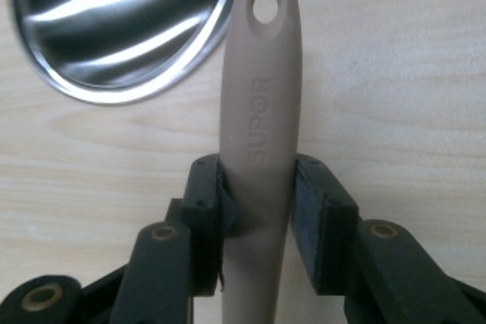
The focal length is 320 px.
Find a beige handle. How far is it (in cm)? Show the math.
Pixel: (261, 93)
Opposite edges: (221, 157), (294, 159)
Span in pixels = sqrt((294 - 221)**2 + (159 - 157)**2) = 73 px
Physical span ~ 2.1 cm
Distance = focal length * physical span / span in pixels = 320 * 2.1 / 73 = 9.2 cm
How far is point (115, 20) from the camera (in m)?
0.158
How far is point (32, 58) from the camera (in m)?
0.184
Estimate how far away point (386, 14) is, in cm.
12.3
